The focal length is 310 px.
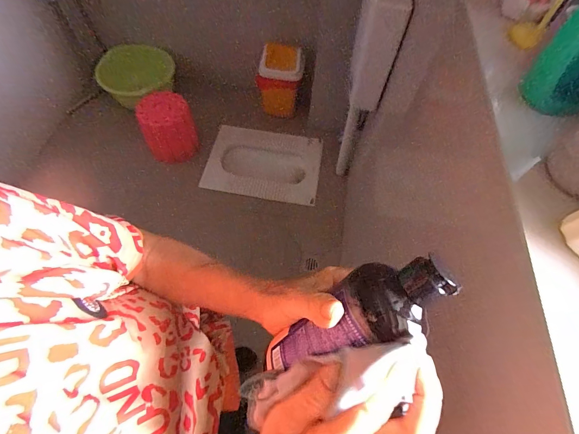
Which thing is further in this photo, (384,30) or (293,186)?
(293,186)

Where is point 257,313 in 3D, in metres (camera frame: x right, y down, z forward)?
(-0.030, 0.089, 0.288)

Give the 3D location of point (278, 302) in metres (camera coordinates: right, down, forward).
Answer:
(-0.009, 0.071, 0.257)

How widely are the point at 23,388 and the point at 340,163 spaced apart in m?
1.537

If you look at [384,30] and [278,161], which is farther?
[278,161]

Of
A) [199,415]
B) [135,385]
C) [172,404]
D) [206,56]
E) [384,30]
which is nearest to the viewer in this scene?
[135,385]

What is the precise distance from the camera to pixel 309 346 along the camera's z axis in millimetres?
229

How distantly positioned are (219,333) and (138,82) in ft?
5.181

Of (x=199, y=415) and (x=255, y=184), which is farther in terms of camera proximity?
(x=255, y=184)

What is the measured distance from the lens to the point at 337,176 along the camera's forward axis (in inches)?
64.65

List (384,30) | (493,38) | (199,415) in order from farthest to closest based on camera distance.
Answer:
(384,30), (493,38), (199,415)

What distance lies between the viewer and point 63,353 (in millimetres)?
216

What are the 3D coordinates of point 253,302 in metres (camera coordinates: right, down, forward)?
(-0.032, 0.078, 0.284)

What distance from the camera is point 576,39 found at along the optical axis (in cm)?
32.2

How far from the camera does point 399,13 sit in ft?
2.963

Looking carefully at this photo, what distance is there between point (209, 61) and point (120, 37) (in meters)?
0.506

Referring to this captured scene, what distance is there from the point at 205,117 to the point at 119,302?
151.4cm

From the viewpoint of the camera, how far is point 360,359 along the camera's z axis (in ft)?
0.625

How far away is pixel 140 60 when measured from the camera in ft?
5.186

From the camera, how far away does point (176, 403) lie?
1.020 feet

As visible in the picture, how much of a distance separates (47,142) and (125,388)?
193.9 centimetres

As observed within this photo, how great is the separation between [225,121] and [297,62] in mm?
501

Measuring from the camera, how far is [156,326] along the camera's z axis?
31.1 centimetres
